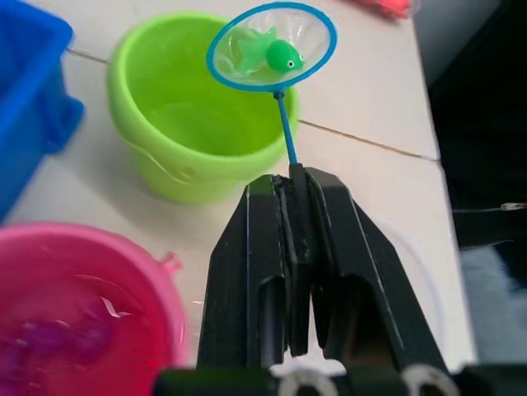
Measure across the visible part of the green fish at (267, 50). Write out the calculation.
Real size ~ 3.2 cm
Edge pixels: (240, 50), (296, 50)
Size in pixels = 296 - 240 = 56 px
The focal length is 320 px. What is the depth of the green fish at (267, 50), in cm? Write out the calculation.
Distance = focal length * real size / size in pixels = 320 * 3.2 / 56 = 18.3 cm
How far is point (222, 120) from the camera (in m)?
0.266
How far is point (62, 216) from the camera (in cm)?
21.6
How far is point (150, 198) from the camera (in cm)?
24.5
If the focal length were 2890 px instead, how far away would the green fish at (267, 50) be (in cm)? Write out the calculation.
Distance = focal length * real size / size in pixels = 2890 * 3.2 / 56 = 165.1 cm
